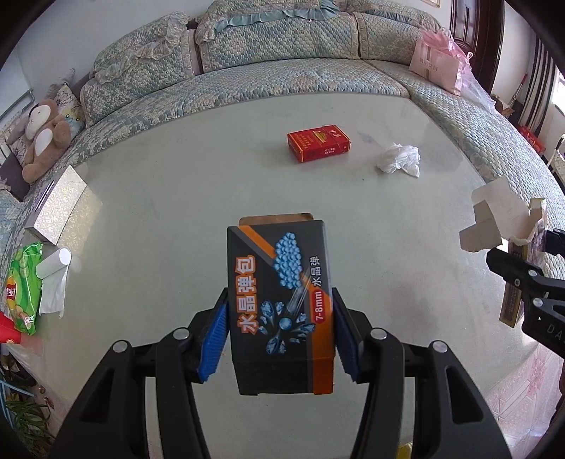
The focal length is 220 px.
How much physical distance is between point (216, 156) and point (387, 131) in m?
0.326

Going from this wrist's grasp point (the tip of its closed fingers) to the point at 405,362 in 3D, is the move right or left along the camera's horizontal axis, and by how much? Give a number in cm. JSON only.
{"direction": "right", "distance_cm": 4.9}

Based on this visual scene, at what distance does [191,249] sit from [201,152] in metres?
0.202

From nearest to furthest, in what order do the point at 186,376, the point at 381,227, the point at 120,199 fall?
the point at 186,376, the point at 381,227, the point at 120,199

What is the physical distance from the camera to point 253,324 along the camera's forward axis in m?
0.095

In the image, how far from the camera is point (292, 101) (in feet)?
1.424

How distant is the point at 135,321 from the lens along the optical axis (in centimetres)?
20.9

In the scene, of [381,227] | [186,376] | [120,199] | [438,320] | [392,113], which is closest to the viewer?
[186,376]

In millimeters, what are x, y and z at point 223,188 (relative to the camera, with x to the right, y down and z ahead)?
(-81, -71, 301)

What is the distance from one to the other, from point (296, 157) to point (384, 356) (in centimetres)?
30.8

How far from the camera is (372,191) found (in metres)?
0.274

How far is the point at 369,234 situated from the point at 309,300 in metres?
0.174

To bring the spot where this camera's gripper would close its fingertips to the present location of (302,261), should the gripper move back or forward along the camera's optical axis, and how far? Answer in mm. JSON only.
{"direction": "back", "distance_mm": 29}

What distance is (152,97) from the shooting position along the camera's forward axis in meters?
0.833

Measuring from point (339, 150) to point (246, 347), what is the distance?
0.308m

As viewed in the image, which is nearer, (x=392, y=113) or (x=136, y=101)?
(x=392, y=113)

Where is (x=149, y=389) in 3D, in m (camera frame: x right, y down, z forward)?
(-0.147, 0.171, 0.166)

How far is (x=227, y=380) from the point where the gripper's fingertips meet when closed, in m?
0.124

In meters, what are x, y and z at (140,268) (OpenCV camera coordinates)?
(-0.188, 0.041, 0.246)

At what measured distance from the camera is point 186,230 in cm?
27.0

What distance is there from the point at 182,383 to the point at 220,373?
0.519 feet

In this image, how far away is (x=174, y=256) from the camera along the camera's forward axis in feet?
0.821

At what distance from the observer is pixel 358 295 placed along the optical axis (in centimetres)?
20.7

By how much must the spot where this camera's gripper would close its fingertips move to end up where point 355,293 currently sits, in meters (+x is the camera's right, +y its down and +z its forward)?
(0.078, 0.022, 0.077)

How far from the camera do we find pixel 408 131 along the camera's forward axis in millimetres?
349

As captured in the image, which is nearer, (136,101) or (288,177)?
(288,177)

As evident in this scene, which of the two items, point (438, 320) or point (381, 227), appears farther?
point (381, 227)
